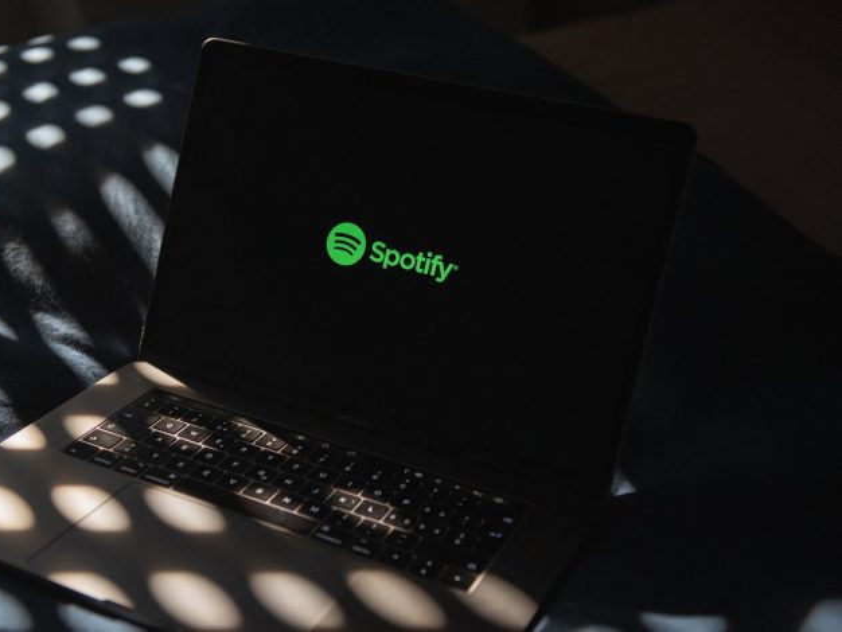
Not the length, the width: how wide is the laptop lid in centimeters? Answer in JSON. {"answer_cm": 32.2}
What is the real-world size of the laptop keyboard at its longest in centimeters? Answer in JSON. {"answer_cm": 26.7}
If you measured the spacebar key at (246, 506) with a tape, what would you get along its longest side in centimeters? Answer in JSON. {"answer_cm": 8.9}
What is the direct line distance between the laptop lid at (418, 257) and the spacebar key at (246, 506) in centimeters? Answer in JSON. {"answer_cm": 20.1}
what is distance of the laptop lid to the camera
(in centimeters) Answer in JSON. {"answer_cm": 109.4}
